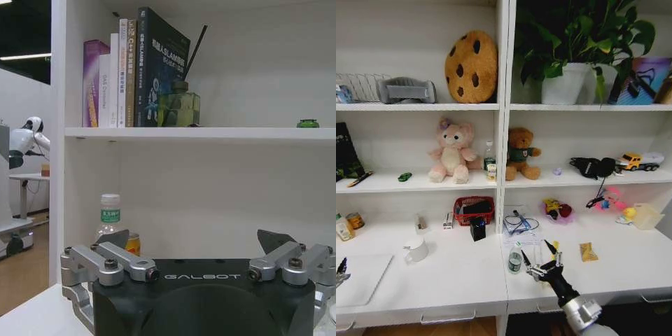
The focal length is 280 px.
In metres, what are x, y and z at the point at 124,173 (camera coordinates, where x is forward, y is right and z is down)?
(0.824, -0.129, 0.015)

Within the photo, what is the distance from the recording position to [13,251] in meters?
2.774

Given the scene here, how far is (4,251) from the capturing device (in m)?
2.680

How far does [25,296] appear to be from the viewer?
2.005 meters

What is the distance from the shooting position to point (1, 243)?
265.2 cm

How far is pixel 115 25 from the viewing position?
76.6 centimetres

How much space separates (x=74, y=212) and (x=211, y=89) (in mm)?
463

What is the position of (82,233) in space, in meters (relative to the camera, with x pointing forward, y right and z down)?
(0.670, -0.206, 0.158)

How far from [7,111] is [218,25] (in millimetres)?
4273

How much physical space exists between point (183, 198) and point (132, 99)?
12.25 inches

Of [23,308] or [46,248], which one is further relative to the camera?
[46,248]

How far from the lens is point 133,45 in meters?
0.596

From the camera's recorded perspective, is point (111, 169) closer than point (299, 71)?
No

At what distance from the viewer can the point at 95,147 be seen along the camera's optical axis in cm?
71.0

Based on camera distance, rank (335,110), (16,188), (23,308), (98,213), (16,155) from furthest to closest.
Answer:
(16,188) > (16,155) > (98,213) > (335,110) > (23,308)

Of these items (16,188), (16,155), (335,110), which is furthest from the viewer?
(16,188)

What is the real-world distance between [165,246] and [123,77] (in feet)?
1.534

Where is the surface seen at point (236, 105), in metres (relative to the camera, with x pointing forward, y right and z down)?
(0.710, 0.177, -0.163)

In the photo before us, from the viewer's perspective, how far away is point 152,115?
62.6 centimetres

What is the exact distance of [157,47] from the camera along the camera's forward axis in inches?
24.62

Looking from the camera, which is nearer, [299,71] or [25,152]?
[299,71]

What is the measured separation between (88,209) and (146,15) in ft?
1.523

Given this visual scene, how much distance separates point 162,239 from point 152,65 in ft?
1.542
